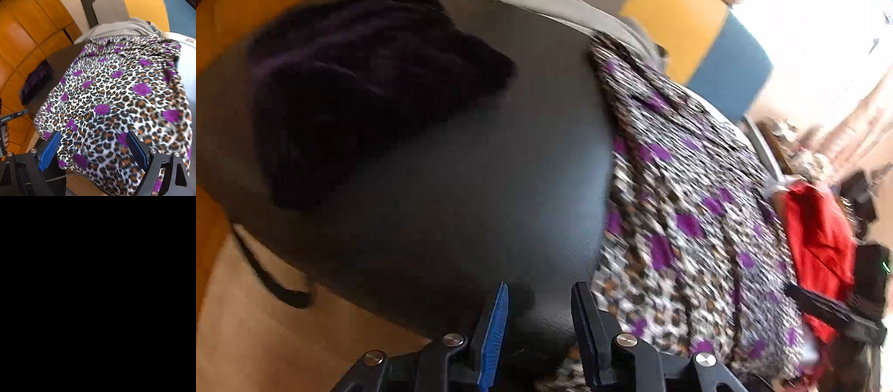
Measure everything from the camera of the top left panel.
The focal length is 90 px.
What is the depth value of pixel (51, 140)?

3 in

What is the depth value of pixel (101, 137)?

6 in

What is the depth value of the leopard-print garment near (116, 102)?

7 in

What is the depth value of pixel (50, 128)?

8 in

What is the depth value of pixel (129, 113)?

6 in

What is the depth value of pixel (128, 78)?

8 in

